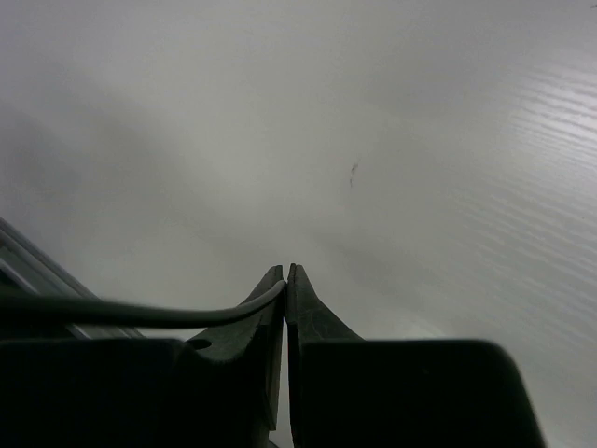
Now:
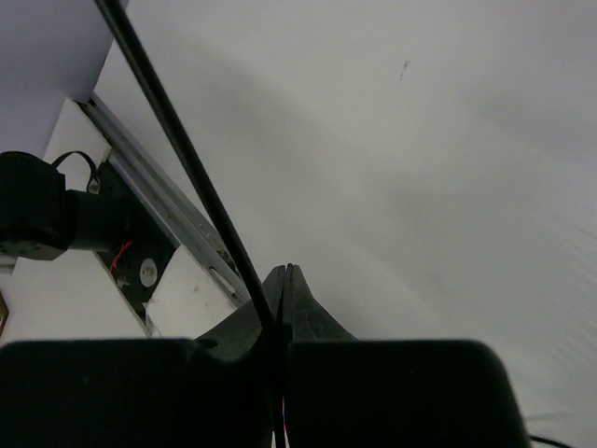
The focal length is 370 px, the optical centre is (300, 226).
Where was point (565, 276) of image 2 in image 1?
[558, 398]
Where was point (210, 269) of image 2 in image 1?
hidden
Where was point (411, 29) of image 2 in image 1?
[355, 129]
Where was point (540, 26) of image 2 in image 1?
[495, 139]
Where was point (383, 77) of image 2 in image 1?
[332, 182]
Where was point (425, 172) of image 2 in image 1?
[399, 292]
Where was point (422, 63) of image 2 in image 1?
[374, 170]
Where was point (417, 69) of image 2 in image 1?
[370, 176]
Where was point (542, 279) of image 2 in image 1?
[536, 401]
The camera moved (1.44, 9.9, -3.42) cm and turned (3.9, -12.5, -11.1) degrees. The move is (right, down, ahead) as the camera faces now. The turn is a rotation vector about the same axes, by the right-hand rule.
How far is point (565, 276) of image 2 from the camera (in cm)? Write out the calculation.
Same point in image 1: (558, 398)
Lens distortion: small
With the camera's turn undone = (558, 398) rotated by (-3.9, 12.5, 11.1) degrees = (663, 537)
Disparity in y = 537 − 276 = 261 px
Pixels from centre = 537 − 226 = 311 px
Depth = (focal length × move down − pixels from centre × move ahead) ÷ disparity = (370 × 9.9 − 311 × (-3.42)) ÷ 261 = (3663 − (-1063.62)) ÷ 261 = 4726.62 ÷ 261 = 18.1 cm
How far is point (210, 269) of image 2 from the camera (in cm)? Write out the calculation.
Same point in image 1: hidden, so can't triangulate
Depth ≈ 33.0 cm
